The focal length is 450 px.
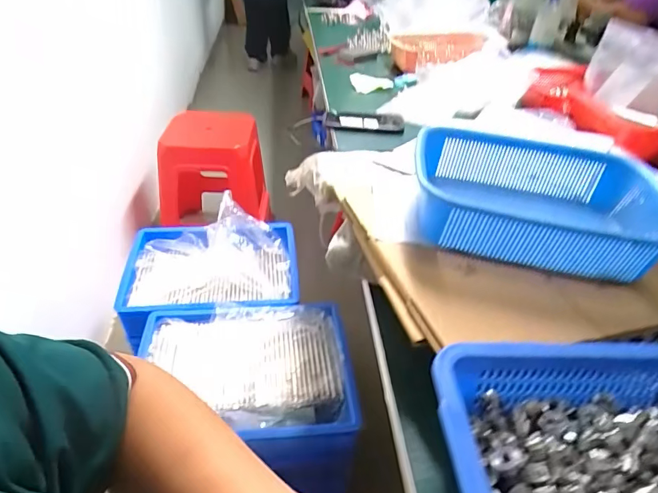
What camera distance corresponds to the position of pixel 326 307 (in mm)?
1012

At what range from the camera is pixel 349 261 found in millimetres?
563

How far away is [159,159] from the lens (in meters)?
1.52

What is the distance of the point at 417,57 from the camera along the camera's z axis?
1.16 m

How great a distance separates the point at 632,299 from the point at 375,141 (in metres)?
0.59

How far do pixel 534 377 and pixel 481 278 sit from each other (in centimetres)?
12.7

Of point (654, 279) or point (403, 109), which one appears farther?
point (403, 109)

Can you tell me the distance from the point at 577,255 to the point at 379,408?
849 millimetres

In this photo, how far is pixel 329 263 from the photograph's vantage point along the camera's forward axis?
582mm

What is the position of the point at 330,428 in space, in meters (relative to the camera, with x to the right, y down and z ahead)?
(0.001, 0.312, 0.777)

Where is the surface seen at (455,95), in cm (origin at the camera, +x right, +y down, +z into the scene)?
(28.0, -33.6, 103.6)

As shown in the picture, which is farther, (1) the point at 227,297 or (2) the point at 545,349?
(1) the point at 227,297

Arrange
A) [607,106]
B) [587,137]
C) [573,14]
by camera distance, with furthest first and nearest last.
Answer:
1. [573,14]
2. [607,106]
3. [587,137]

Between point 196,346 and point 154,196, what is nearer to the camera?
point 196,346

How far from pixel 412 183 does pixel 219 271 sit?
493mm

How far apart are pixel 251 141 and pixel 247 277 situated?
0.63 m

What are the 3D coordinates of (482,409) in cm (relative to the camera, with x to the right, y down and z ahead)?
(13.0, 14.0, 39.6)

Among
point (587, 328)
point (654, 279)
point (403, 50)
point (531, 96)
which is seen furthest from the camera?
point (403, 50)

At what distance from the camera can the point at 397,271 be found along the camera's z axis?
0.51m

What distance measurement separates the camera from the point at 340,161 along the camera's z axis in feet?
2.69

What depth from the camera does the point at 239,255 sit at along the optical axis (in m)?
1.04

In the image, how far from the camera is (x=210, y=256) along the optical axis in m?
1.10

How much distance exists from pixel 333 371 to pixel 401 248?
0.42 meters
